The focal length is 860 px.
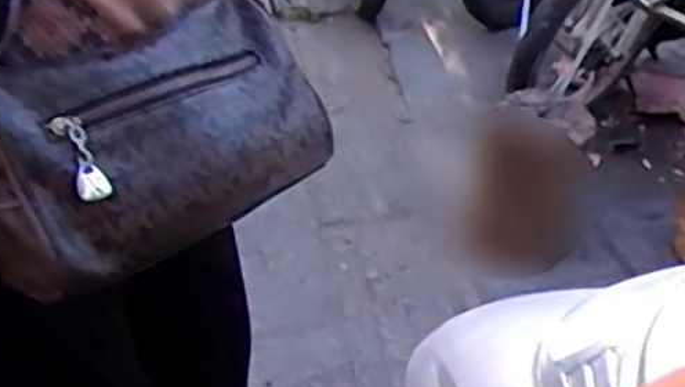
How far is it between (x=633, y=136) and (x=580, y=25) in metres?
0.39

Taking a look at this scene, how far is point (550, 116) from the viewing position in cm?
173.1

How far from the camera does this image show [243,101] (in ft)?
1.89

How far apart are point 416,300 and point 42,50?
1244 mm

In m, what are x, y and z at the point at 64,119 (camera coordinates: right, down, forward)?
(-0.163, -0.043, 0.522)

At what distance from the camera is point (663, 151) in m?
2.15

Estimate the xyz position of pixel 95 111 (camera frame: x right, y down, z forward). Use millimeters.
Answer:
(-147, -49, 530)

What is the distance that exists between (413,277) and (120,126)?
127.2 centimetres

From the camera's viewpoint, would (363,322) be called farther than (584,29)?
No

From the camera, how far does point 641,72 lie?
2.46 m

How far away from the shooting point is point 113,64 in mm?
544

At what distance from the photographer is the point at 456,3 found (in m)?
2.71

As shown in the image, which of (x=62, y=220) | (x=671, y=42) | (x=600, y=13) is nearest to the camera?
(x=62, y=220)

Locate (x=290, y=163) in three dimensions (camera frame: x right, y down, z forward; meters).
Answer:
(-0.036, -0.021, 0.609)

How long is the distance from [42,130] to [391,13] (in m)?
2.40

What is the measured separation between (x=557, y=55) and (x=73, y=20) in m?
1.71

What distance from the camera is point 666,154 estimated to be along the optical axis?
2144 mm

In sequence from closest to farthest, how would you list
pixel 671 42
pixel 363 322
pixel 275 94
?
pixel 275 94 < pixel 363 322 < pixel 671 42

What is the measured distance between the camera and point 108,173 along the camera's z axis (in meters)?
0.53

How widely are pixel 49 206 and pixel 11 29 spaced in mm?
116

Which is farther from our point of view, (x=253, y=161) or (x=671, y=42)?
(x=671, y=42)

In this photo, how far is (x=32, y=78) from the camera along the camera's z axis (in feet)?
1.72

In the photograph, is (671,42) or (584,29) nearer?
(584,29)
